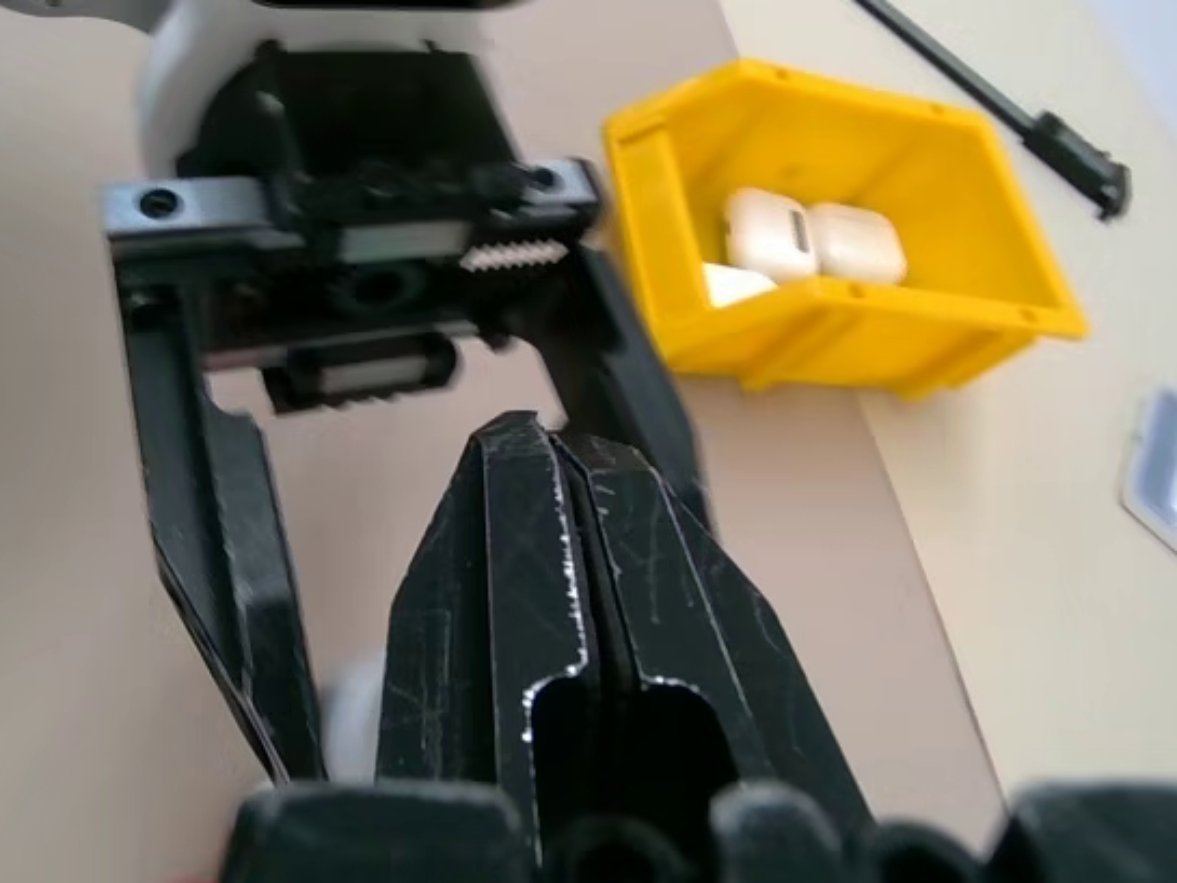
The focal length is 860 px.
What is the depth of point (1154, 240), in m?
0.535
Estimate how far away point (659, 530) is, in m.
0.071
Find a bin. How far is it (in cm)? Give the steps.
Position in the image: (765, 126)
Edge pixels: (762, 63), (892, 390)
Size in the image = √((892 − 762)² + (390 − 63)²) = 352 px
Actual size ≈ 15.3 cm
Depth = focal length × actual size / size in the image = 860 × 15.3 / 352 = 37.4 cm
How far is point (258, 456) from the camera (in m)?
0.115
